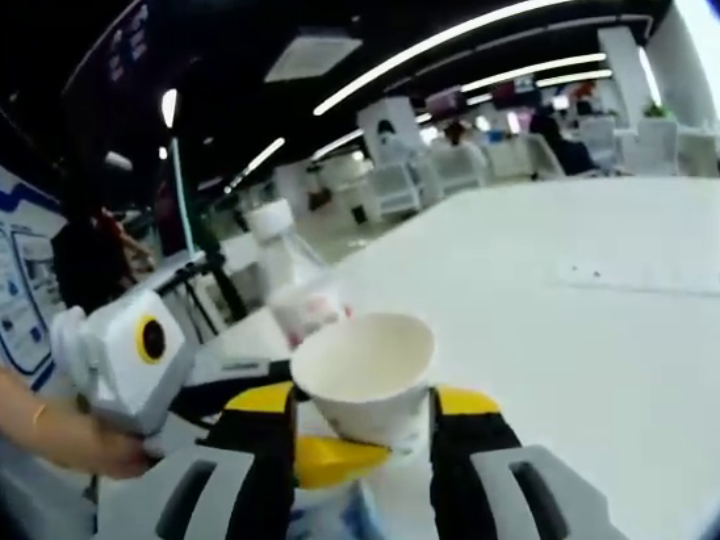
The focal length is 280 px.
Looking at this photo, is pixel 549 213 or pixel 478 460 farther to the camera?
pixel 549 213

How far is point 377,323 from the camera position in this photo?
6.10 inches

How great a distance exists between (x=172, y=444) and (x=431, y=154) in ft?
9.440

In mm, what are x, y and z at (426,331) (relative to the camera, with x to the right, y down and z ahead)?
(34, 32, 138)

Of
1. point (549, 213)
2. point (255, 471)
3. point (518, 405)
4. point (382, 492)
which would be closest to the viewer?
point (255, 471)

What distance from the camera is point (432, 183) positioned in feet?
8.887

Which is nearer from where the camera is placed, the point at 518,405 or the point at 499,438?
the point at 499,438

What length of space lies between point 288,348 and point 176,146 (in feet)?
1.465

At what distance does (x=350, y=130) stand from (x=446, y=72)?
2.273 metres

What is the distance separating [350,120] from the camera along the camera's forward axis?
501.6 centimetres

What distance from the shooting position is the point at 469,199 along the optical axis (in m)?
0.790

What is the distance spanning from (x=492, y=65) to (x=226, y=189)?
5.556 meters

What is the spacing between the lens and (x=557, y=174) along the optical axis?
1.407 meters

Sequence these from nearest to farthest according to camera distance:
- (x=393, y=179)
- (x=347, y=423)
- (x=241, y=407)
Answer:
(x=241, y=407), (x=347, y=423), (x=393, y=179)

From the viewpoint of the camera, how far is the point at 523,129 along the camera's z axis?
241.8 centimetres

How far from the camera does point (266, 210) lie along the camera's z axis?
176 mm

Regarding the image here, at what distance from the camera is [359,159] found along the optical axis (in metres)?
5.094

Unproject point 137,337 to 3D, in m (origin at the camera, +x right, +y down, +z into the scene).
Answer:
(-0.114, 0.035, 0.107)

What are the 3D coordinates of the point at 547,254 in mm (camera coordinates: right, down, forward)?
(266, -21, 333)

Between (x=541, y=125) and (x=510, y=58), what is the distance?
4156mm

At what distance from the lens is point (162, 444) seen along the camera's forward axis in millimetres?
98

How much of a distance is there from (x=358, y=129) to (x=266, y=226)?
562.1cm

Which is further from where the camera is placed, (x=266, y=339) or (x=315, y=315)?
(x=266, y=339)
